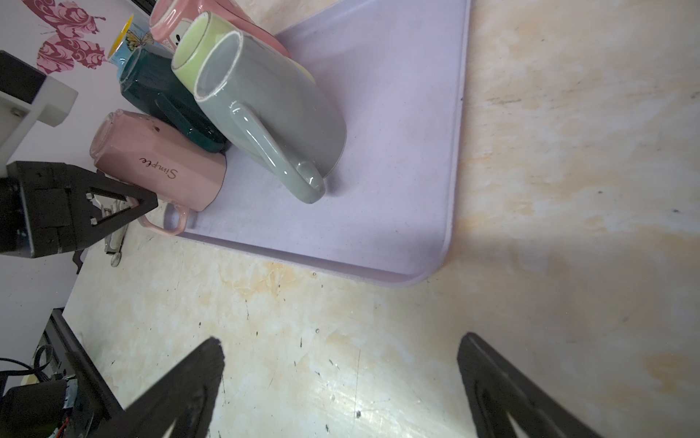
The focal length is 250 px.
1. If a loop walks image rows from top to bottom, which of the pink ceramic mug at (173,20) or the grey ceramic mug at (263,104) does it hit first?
the pink ceramic mug
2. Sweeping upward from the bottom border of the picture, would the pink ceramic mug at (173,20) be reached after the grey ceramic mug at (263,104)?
yes
